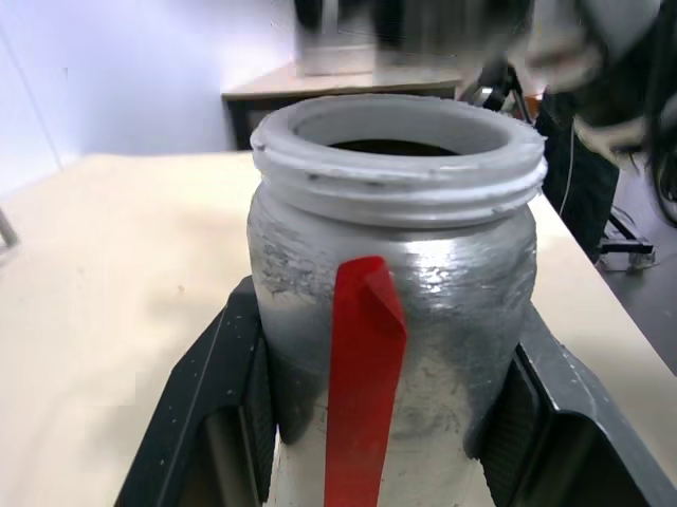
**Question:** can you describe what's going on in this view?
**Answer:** a silvery, worn-looking container with an open top and a red strip down its front sits between two dark gripper fingers. it's over a pale wooden tabletop, with a white wall at the back left. some blurry equipment and cables show up toward the top and right.

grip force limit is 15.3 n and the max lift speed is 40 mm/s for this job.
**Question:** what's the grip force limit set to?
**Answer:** 15.3 n

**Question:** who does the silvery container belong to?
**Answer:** can't tell from the photo.

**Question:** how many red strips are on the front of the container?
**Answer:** there's just one red strip.

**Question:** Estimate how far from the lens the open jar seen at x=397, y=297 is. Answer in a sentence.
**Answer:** That's 5.4 cm.

